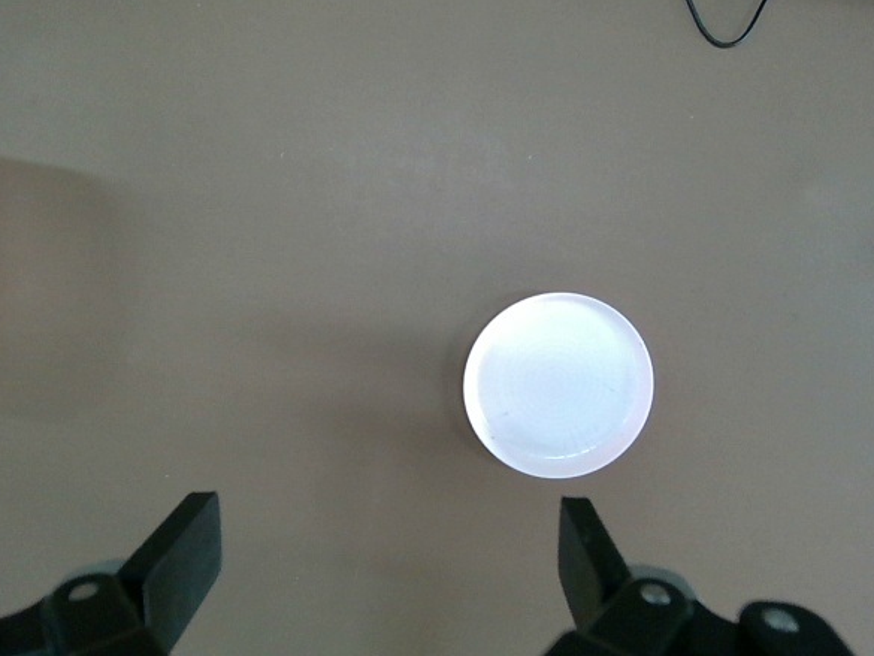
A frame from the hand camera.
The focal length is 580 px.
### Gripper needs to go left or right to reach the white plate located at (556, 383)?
right

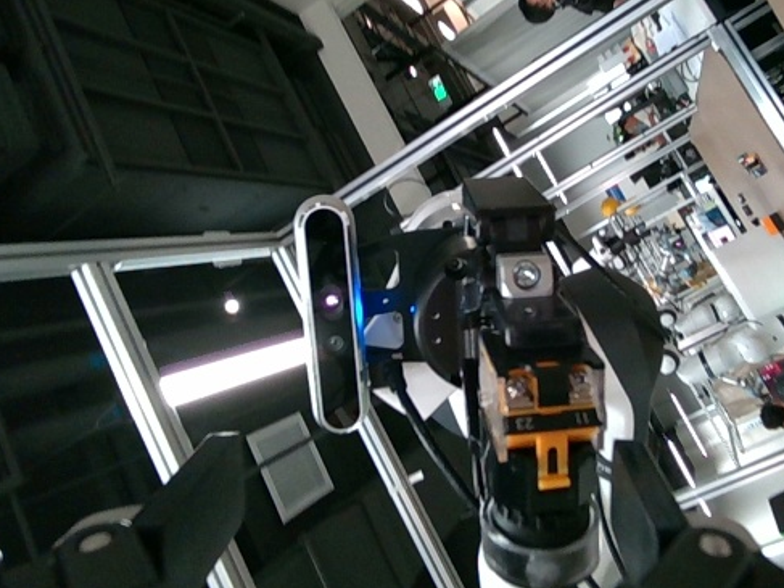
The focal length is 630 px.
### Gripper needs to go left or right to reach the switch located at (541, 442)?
right

